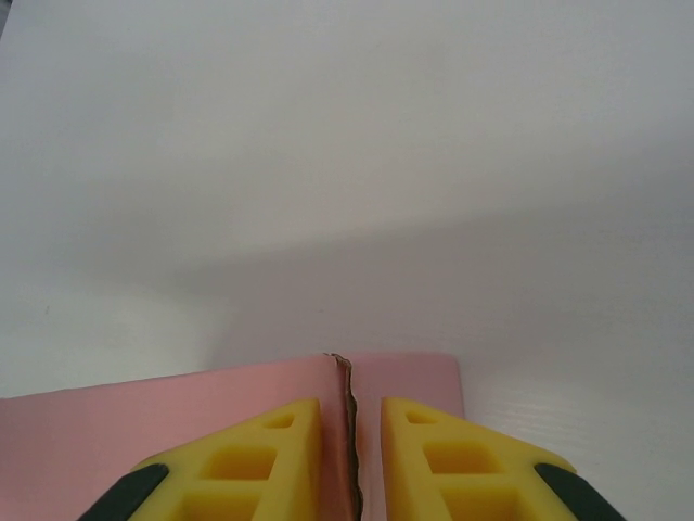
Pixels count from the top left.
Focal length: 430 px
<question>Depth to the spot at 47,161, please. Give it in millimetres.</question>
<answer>about 412 millimetres</answer>
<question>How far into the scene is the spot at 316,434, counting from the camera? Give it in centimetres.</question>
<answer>about 8.3 centimetres</answer>
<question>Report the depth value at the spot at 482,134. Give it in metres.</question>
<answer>about 0.202 metres</answer>
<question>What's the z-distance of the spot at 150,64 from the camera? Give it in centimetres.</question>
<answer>about 36.4 centimetres</answer>
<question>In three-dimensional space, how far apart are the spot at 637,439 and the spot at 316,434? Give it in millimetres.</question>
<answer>about 127 millimetres</answer>
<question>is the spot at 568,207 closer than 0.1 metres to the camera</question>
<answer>no</answer>
